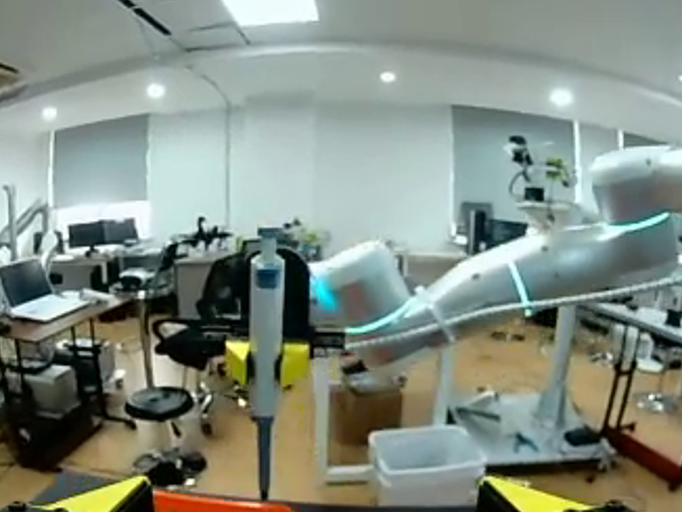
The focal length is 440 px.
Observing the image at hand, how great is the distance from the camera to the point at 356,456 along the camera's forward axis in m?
2.003

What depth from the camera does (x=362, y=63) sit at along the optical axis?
3751mm

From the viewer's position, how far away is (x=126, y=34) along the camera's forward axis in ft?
9.392

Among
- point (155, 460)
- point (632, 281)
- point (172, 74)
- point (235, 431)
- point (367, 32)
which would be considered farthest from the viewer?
point (172, 74)

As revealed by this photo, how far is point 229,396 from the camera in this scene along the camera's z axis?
2.594 metres

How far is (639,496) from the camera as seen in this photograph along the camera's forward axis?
150.5 centimetres

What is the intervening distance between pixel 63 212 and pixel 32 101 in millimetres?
2148

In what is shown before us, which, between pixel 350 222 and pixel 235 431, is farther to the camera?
pixel 350 222

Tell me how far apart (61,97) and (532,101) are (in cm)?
502.0

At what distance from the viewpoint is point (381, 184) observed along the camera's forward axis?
5.139m

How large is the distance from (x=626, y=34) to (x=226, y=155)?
4.411 meters

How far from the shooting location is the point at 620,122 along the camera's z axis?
454.5 cm

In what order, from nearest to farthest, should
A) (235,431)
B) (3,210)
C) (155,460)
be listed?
(155,460) → (235,431) → (3,210)

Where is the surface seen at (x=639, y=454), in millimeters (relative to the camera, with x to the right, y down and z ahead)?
(1607, 967, 1784)

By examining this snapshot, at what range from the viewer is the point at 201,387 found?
247.9 cm

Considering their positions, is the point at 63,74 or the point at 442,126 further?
the point at 442,126

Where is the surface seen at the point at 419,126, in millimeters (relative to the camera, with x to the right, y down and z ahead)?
(937, -1560, 5097)

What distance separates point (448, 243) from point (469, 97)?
1760 mm

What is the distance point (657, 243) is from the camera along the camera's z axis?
17.94 inches

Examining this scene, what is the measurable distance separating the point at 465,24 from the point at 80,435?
3.715 meters

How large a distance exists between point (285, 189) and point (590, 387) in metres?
3.744

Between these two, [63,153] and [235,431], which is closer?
[235,431]

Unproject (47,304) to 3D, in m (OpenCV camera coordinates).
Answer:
(-1.428, 0.189, 1.817)
